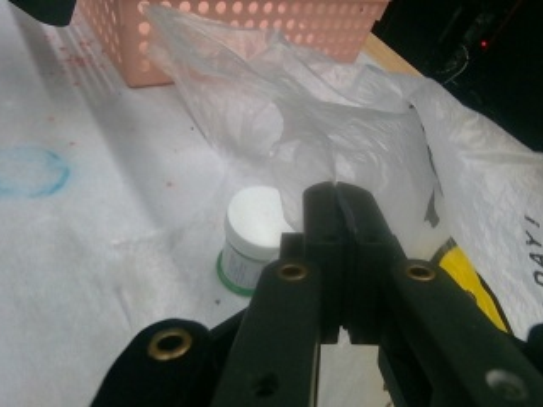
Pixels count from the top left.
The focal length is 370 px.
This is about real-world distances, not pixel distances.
Prompt: Please give distance of the point at (360, 370) from the point at (11, 314).
Response: Around 0.180 m

Prompt: How distant is the point at (455, 304) from the point at (347, 46)?
Response: Around 0.402 m

Prompt: Which one is more in the foreground, the point at (360, 370) or the point at (347, 46)?
Response: The point at (360, 370)

Prompt: I'd like the distance from the camera to the point at (431, 275).
Response: Around 0.069 m

Prompt: Can you tell me which is farther away, the point at (204, 167) or the point at (11, 314)?
Response: The point at (204, 167)

Prompt: I need to know which of the point at (455, 304) and the point at (95, 89) is farther from the camera.
Response: The point at (95, 89)

Prompt: How much is the distance from the point at (431, 275) to the point at (95, 89)?
Response: Around 0.312 m

